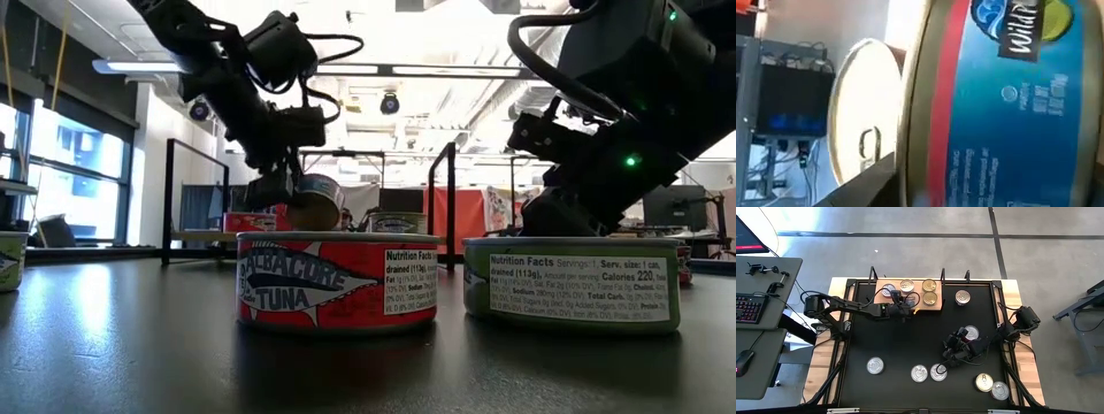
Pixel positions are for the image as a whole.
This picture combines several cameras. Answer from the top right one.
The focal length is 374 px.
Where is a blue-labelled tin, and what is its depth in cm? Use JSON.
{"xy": [1000, 119], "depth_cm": 7.8}
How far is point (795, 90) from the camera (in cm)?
269.4
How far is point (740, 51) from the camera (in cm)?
272.8
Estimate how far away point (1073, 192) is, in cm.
8.1
